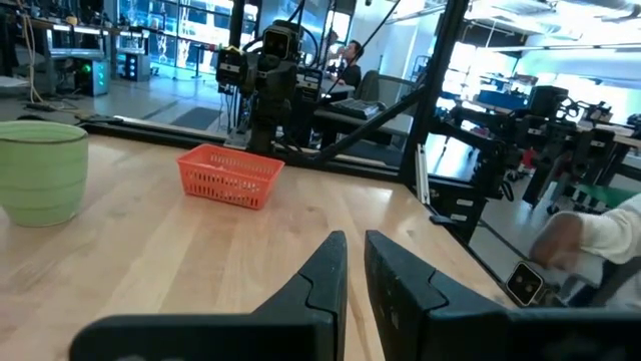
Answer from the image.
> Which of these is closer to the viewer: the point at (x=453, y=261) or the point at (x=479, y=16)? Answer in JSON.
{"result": "point at (x=453, y=261)"}
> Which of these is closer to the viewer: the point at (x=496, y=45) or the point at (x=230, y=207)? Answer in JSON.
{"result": "point at (x=230, y=207)"}
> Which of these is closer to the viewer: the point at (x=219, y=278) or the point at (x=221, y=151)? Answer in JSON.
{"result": "point at (x=219, y=278)"}
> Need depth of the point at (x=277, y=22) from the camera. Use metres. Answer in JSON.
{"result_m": 0.568}
